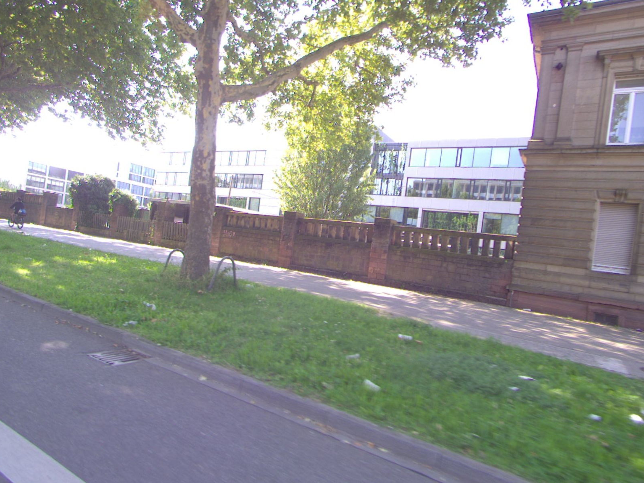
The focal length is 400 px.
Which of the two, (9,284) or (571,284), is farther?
(571,284)

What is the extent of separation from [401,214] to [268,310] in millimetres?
46581

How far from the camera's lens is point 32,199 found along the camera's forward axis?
32845mm

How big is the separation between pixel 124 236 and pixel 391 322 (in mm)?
22356

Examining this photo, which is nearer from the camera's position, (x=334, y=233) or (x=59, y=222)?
(x=334, y=233)

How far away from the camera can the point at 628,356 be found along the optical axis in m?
7.63

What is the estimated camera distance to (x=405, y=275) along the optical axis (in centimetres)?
1544

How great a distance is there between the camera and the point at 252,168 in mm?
66381

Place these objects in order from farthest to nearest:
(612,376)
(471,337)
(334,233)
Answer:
(334,233), (471,337), (612,376)

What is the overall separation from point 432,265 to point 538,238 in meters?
3.68

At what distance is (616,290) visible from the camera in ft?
38.9

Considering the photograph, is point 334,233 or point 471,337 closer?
point 471,337

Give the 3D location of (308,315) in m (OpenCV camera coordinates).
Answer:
(-0.22, 1.21, 6.71)

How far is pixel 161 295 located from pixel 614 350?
926cm

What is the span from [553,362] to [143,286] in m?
7.74

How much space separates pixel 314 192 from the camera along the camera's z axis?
1280 inches

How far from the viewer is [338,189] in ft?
100

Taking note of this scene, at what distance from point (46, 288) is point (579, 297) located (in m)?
13.9

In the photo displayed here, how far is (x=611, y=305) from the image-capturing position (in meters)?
11.9

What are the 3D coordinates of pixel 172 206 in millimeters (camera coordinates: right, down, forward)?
(-8766, -1960, 23704)

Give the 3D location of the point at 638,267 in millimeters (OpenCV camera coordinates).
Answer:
(9457, 753, 11593)

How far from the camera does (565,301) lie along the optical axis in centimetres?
1249

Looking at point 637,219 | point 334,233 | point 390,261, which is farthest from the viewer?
point 334,233
